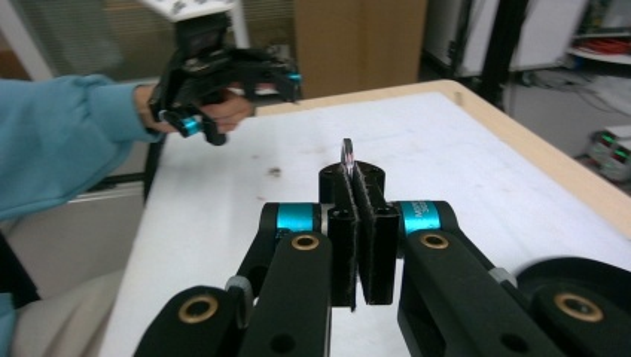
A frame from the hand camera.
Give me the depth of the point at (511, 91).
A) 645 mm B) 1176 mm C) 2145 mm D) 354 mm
C)
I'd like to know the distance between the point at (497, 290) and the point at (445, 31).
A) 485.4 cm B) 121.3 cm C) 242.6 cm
C)
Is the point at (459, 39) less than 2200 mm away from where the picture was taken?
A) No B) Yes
B)
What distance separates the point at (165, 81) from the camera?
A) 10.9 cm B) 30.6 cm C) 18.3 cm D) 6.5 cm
B)
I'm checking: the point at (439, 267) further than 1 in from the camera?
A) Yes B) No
A)
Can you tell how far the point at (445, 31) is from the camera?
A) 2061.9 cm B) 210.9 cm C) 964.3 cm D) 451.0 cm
B)
